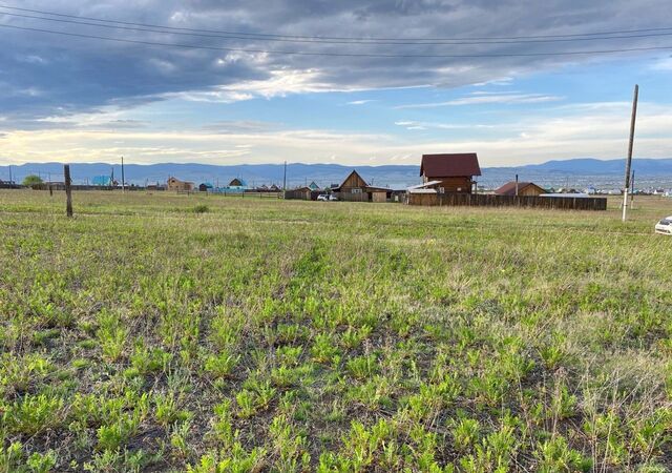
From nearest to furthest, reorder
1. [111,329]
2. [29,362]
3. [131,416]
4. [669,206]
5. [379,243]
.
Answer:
[131,416] < [29,362] < [111,329] < [379,243] < [669,206]

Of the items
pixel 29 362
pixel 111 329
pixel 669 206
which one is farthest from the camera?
pixel 669 206

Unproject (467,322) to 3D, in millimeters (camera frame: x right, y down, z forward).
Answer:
(1790, 1163, 5941)

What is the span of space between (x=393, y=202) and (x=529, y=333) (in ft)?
208

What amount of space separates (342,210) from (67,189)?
1972 cm

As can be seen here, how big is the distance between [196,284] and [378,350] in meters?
3.85

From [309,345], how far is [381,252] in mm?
6321

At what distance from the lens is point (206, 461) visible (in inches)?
113

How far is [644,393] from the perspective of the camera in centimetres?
405

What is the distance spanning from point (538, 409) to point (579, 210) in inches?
1695

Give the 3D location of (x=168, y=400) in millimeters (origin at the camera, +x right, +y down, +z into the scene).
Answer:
(-1435, 1408, 3746)

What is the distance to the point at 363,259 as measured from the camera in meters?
10.2

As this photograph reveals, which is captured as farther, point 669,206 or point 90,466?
point 669,206

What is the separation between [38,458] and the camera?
117 inches

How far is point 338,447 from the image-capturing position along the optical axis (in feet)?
10.8

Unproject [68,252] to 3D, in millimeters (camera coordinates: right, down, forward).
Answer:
(-6029, 367, 9867)

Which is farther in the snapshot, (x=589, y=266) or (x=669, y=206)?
(x=669, y=206)

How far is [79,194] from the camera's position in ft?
178

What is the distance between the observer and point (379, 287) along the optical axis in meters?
7.54

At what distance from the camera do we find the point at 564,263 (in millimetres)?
10344

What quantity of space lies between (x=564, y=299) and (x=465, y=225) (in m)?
14.6

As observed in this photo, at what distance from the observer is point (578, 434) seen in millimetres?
3469

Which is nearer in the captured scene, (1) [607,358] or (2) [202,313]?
(1) [607,358]
